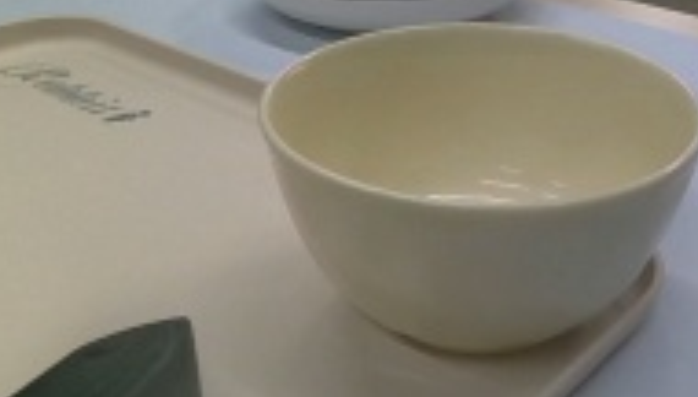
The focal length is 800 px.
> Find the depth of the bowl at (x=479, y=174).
11.5 in
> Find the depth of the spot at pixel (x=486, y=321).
8.1 in
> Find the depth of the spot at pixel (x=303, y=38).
18.6 in
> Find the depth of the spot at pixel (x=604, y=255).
7.6 in
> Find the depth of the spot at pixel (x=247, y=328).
9.7 in
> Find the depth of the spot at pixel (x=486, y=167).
11.4 in
